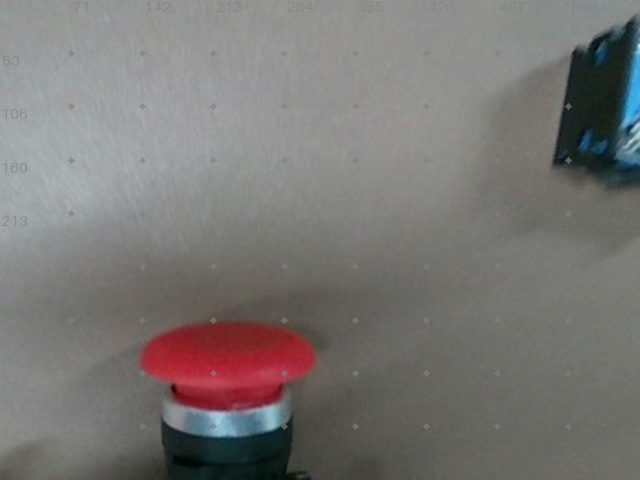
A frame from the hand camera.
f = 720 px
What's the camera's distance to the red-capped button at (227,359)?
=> 156 millimeters
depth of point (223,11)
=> 179 millimeters
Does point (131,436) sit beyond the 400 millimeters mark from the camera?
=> no
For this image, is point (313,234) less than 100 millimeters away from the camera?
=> no
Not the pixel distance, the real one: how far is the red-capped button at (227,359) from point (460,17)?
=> 109 millimeters
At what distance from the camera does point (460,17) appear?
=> 192 millimeters
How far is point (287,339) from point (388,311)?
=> 36 millimeters
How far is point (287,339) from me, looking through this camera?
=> 169 millimeters
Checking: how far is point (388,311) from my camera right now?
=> 193 millimeters
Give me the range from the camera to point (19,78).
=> 169 millimeters
